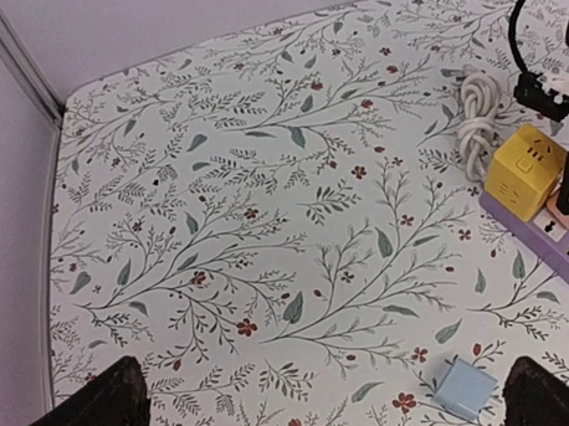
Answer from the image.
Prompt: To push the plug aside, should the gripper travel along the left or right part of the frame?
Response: Right

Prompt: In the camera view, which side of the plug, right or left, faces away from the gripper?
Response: Right

